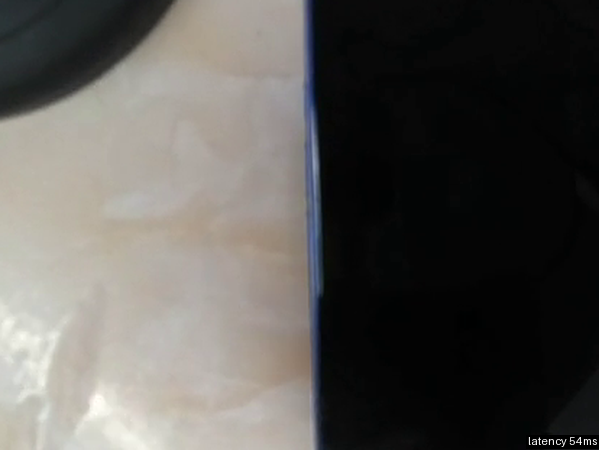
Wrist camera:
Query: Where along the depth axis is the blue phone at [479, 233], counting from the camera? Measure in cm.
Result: 14.8
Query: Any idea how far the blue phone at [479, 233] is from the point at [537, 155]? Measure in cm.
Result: 2.0
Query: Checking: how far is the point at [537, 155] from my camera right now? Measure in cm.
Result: 14.6
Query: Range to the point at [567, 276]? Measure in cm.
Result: 14.8
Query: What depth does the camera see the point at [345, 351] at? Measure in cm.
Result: 15.2
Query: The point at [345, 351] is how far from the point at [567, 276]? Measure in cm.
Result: 4.9
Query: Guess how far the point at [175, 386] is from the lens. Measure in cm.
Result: 15.9
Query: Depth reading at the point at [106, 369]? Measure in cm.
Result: 16.0
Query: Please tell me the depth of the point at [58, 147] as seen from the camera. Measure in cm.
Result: 15.6
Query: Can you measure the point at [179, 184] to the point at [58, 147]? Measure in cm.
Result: 2.8
